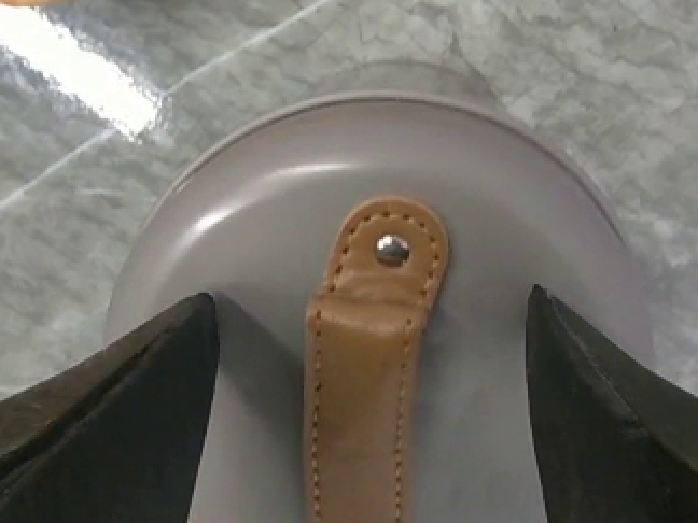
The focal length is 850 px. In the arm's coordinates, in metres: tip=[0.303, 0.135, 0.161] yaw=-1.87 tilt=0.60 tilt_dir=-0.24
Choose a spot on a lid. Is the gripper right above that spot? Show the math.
Lid: at (498, 237)
Going straight down, the gripper lands at: (364, 312)
Error right in the picture: about 0.023 m
Error up in the picture: about 0.013 m
Picture right, in the arm's axes = (cos(yaw), sin(yaw)) = (cos(-1.87), sin(-1.87)) = (-0.295, -0.956)
Picture up, in the arm's axes = (-sin(yaw), cos(yaw)) = (0.956, -0.295)
Move = error right * picture right + error up * picture up = 0.023 * (-0.295, -0.956) + 0.013 * (0.956, -0.295) = (0.006, -0.026) m
Goal = tip + move = (0.303, 0.135) + (0.006, -0.026) = (0.309, 0.109) m
Length of the move = sqrt(0.006^2 + (-0.026)^2) = 0.027 m
Lined up (within 0.02 m)? 0.027 >= 0.02, so no
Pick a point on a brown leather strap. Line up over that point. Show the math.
Brown leather strap: at (375, 386)
Going straight down, the gripper lands at: (364, 312)
Error right in the picture: about 0.003 m
Error up in the picture: about -0.009 m
Picture right, in the arm's axes = (cos(yaw), sin(yaw)) = (cos(-1.87), sin(-1.87)) = (-0.295, -0.956)
Picture up, in the arm's axes = (-sin(yaw), cos(yaw)) = (0.956, -0.295)
Move = error right * picture right + error up * picture up = 0.003 * (-0.295, -0.956) + (-0.009) * (0.956, -0.295) = (-0.009, 0.000) m
Goal = tip + move = (0.303, 0.135) + (-0.009, 0.000) = (0.294, 0.135) m
Length of the move = sqrt((-0.009)^2 + 0.000^2) = 0.009 m
Lined up already (within 0.02 m)? 0.009 < 0.02, so yes
